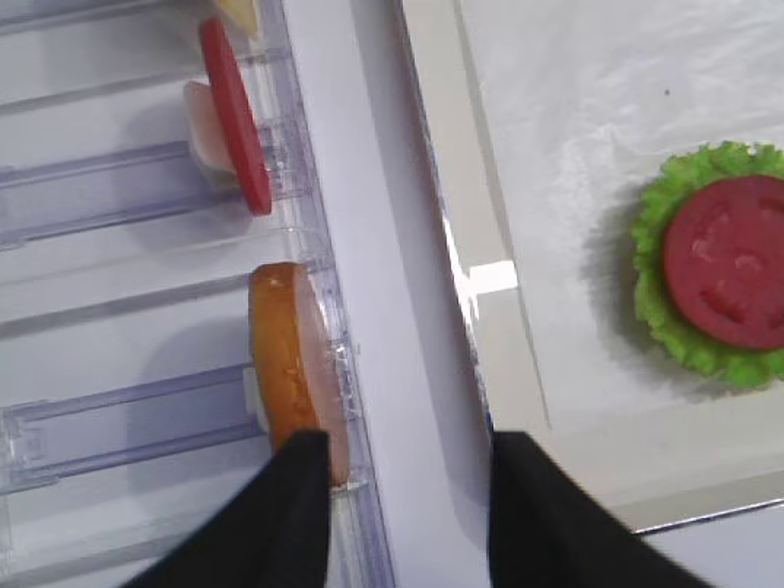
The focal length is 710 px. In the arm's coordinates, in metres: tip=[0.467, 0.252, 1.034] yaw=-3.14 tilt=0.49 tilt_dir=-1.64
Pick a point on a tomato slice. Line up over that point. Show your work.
Tomato slice: pixel (752, 251)
Spot straight below the gripper: (389, 429)
Error right in the picture ≈ 0.164 m
Error up in the picture ≈ 0.081 m
Picture right, in the arm's axes = (cos(yaw), sin(yaw)) = (cos(-3.14), sin(-3.14)) = (-1.000, -0.002)
Picture up, in the arm's axes = (-sin(yaw), cos(yaw)) = (0.002, -1.000)
Move = error right × picture right + error up × picture up = 0.164 × (-1.000, -0.002) + 0.081 × (0.002, -1.000) = (-0.164, -0.081) m
Target = tip + move = (0.467, 0.252) + (-0.164, -0.081) = (0.303, 0.171) m
Length of the move = √((-0.164)² + (-0.081)²) = 0.183 m
Lined up before the move (within 0.02 m)? 0.183 ≥ 0.02, so no
